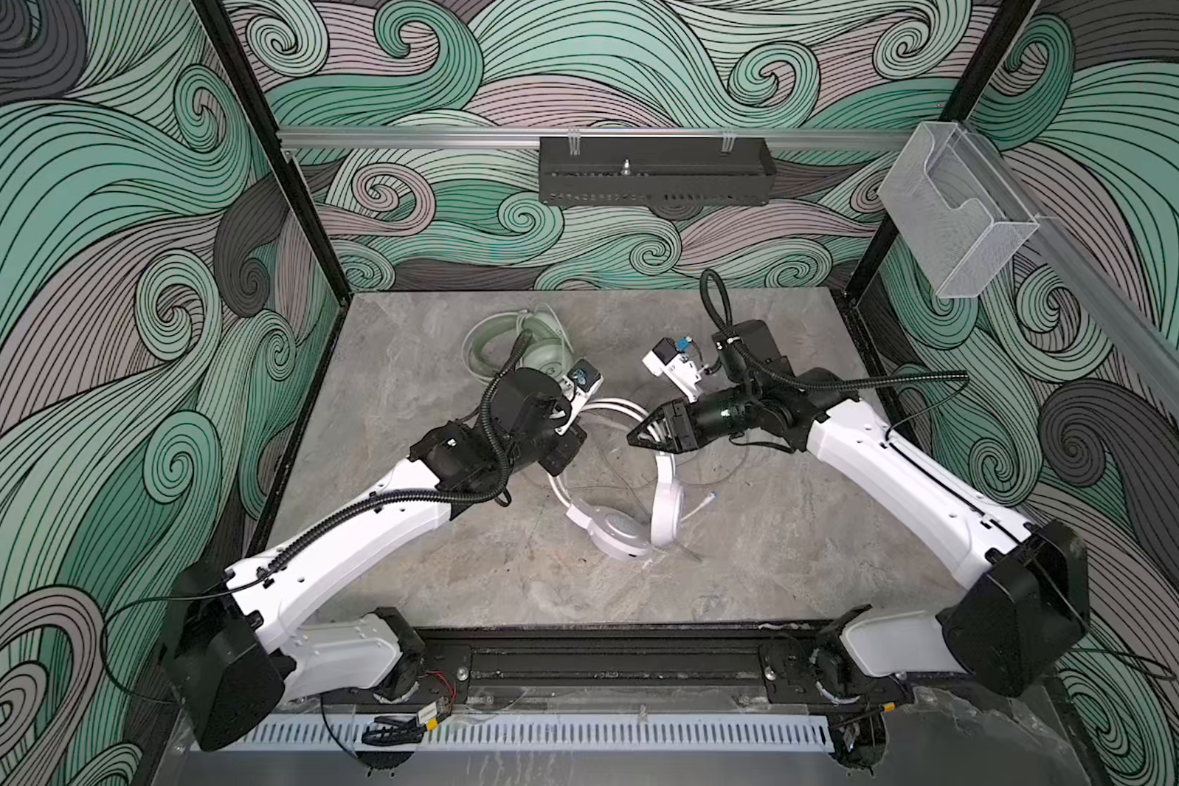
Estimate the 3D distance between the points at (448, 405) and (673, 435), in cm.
53.0
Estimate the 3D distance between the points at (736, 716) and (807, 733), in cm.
9.1
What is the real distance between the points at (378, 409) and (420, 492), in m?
0.595
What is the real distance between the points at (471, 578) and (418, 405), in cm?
35.4
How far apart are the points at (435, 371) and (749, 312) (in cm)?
70.8
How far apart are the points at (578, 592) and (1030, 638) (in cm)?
56.4
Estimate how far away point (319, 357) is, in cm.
118.2
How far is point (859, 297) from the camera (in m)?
1.282
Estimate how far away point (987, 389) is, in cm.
89.6
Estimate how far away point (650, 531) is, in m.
0.690
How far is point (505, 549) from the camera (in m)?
0.869
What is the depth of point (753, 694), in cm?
73.6
